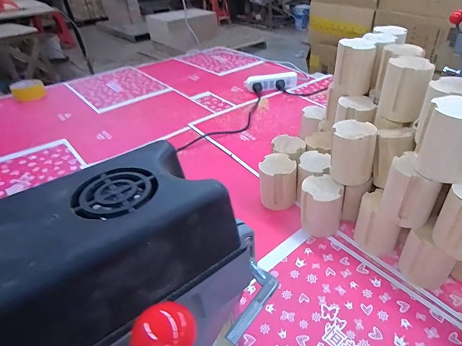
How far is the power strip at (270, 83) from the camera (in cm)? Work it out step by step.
Edge pixels: (244, 85), (297, 79)
Real size ≈ 19.9 cm
Apparent size = √((297 − 244)² + (85 − 79)²) = 53 px
Focal length ≈ 310 px
Distance from the camera = focal length × real size / apparent size = 310 × 19.9 / 53 = 116.4 cm
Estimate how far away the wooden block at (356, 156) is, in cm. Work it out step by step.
Edge pixels: (353, 119), (353, 186)
Real size ≈ 12.5 cm
Apparent size = 186 − 119 = 67 px
Distance from the camera = focal length × real size / apparent size = 310 × 12.5 / 67 = 57.8 cm
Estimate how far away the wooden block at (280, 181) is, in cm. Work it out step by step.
Edge pixels: (277, 153), (277, 211)
Real size ≈ 12.5 cm
Apparent size = 211 − 153 = 58 px
Distance from the camera = focal length × real size / apparent size = 310 × 12.5 / 58 = 66.8 cm
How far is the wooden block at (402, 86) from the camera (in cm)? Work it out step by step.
Edge pixels: (413, 56), (397, 123)
Real size ≈ 12.9 cm
Apparent size = √((413 − 397)² + (123 − 56)²) = 69 px
Distance from the camera = focal length × real size / apparent size = 310 × 12.9 / 69 = 58.0 cm
